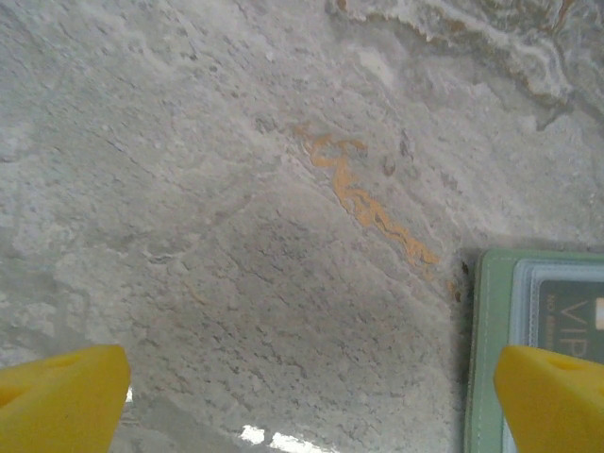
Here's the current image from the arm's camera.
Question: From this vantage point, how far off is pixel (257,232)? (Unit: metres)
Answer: approximately 0.131 metres

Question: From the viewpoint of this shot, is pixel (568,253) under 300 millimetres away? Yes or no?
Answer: yes

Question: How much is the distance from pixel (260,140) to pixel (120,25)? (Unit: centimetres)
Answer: approximately 6.5 centimetres

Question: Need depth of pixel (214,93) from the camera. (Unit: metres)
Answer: approximately 0.133 metres

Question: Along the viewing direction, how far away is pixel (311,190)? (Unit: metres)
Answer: approximately 0.134 metres

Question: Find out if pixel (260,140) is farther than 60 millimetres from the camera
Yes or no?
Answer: yes

